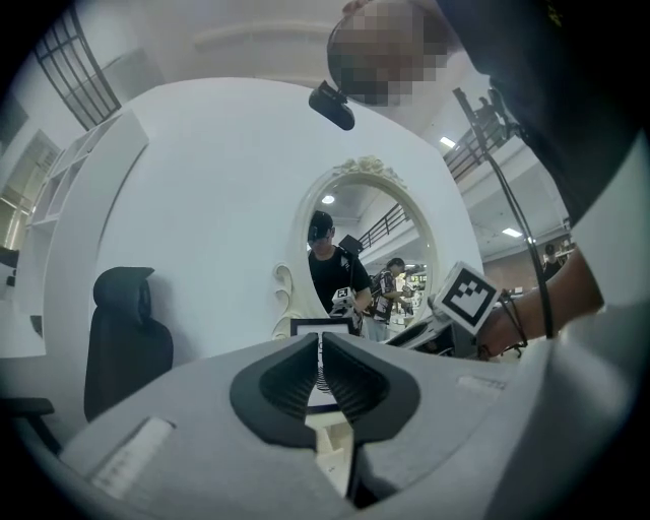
From where the picture was taken, the surface at column 273, row 158 is about 49.9 centimetres away.
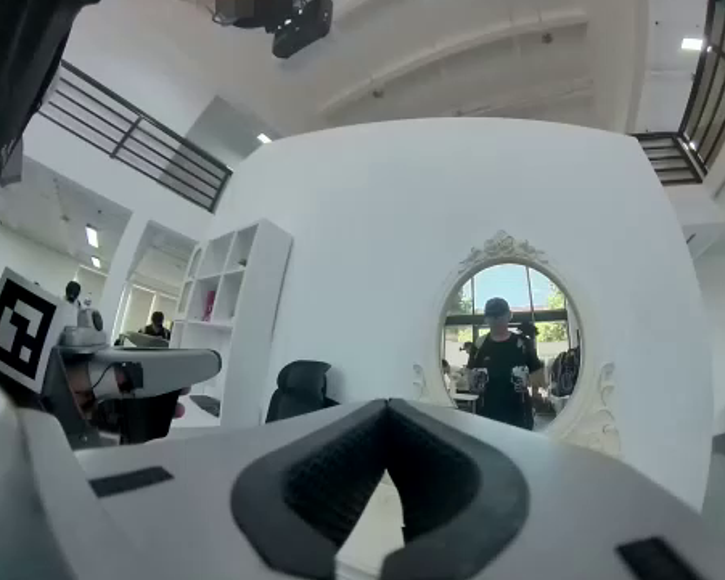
From where the picture was taken, the surface at column 563, row 232 is about 64.9 centimetres away.
